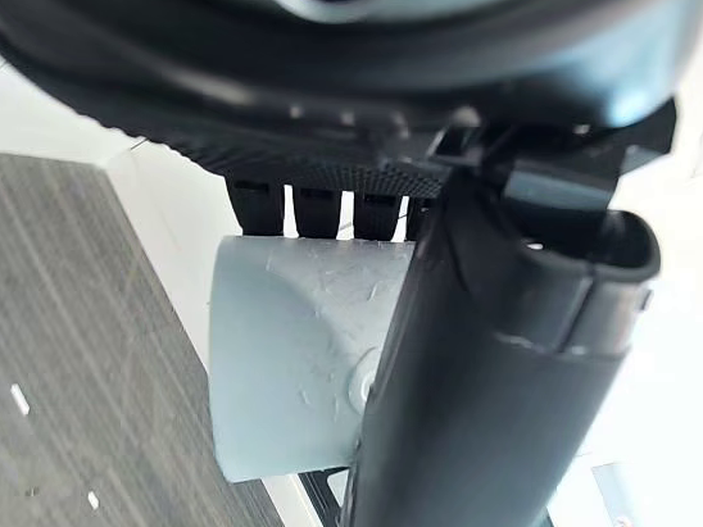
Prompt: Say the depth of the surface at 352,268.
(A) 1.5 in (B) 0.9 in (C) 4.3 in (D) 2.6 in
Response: (C)

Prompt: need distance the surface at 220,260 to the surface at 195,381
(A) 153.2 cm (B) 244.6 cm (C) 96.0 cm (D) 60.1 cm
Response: (C)

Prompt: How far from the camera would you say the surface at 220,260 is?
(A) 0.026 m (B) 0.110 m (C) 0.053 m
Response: (B)

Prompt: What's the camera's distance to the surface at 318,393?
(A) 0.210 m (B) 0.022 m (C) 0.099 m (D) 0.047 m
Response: (C)

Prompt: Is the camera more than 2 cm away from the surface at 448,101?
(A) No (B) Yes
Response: (B)

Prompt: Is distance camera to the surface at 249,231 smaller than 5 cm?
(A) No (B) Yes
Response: (A)

